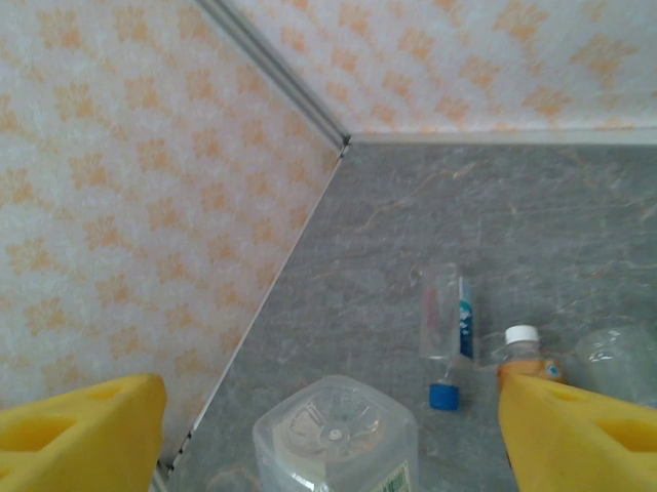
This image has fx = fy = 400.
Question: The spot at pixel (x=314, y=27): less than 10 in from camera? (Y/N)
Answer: N.

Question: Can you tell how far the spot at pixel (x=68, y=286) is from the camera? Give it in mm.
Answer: 590

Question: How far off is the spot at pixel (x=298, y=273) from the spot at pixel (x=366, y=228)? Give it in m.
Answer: 0.151

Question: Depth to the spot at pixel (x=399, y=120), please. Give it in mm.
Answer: 720

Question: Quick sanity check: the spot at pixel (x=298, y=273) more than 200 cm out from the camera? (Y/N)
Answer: N.

